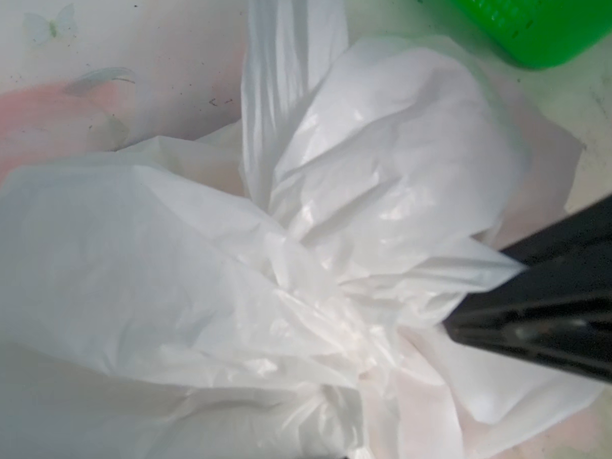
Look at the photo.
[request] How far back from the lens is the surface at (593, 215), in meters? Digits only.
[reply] 0.087
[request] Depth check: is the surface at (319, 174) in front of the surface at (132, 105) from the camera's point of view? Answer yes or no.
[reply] Yes
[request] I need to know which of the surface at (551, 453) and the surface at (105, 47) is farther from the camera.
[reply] surface at (105, 47)
